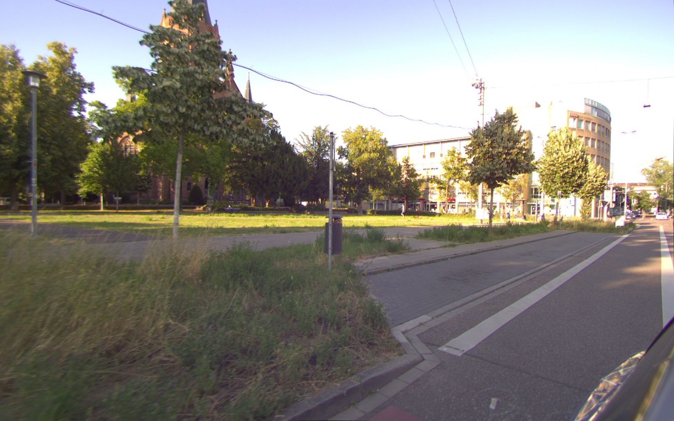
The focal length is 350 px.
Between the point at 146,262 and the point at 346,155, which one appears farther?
the point at 346,155

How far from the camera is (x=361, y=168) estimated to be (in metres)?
59.1

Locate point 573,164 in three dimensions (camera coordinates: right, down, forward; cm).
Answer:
(1818, -308, 2633)

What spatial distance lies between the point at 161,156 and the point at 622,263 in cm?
3750

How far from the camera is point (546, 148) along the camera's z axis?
29417 mm

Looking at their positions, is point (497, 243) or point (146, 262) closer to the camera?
point (146, 262)

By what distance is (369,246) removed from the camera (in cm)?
1036

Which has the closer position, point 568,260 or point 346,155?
point 568,260

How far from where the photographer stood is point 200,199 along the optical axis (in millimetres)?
56748

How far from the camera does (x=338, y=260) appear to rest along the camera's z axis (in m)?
7.99

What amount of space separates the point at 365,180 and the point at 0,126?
43.0 meters

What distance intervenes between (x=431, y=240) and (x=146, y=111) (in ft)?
35.8

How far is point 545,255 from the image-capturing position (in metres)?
11.7

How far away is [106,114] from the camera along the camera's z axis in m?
5.90

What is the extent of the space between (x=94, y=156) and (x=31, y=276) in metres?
36.1

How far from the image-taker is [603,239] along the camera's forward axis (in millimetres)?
18390

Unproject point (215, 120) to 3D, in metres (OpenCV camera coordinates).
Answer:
(-2.38, -1.67, 7.08)

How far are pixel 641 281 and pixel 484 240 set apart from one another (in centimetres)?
714

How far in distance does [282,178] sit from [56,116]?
24407 mm

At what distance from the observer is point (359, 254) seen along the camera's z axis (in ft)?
29.8

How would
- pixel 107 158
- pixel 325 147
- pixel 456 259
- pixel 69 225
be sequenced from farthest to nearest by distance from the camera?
1. pixel 325 147
2. pixel 107 158
3. pixel 69 225
4. pixel 456 259

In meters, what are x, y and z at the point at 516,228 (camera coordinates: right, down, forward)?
(10.84, 1.24, 20.54)

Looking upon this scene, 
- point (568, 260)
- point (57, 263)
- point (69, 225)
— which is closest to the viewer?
point (57, 263)
